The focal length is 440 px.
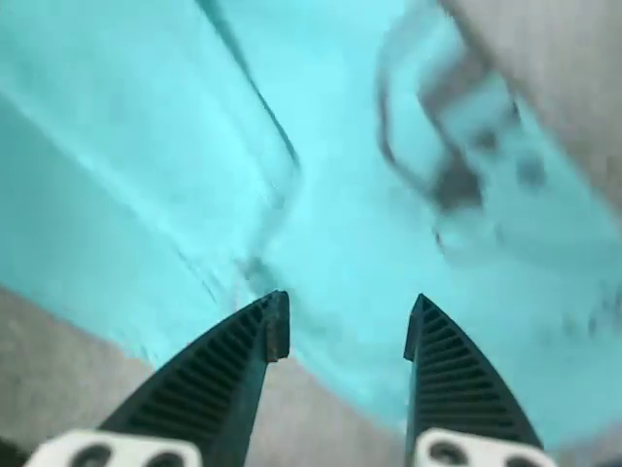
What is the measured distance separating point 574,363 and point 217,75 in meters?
0.223

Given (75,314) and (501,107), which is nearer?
(501,107)

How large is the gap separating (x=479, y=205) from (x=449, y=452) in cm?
13.6

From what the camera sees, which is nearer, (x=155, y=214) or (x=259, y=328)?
(x=259, y=328)

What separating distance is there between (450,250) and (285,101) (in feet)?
0.321

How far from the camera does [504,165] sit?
7.15 inches

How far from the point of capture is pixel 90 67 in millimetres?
173

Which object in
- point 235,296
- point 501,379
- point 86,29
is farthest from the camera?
point 235,296

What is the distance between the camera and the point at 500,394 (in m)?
0.087

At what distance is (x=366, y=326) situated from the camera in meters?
0.219

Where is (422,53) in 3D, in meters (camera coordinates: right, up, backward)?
(0.043, 0.065, -0.163)

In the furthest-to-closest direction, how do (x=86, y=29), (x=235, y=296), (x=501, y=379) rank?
(x=235, y=296) > (x=86, y=29) > (x=501, y=379)

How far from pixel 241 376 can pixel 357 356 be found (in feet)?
0.460

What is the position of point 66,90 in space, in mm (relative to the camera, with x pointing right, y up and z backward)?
(-95, 55, -177)

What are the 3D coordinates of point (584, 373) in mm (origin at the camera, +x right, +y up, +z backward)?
(146, -76, -232)

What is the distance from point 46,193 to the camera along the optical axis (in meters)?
0.194

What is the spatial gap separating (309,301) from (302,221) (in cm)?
4.2

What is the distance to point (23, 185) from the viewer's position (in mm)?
193

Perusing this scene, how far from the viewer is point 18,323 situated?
0.226 metres

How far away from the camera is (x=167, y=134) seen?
0.181 meters

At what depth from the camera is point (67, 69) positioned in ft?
0.568

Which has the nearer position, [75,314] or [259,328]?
[259,328]

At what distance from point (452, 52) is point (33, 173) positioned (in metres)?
0.178
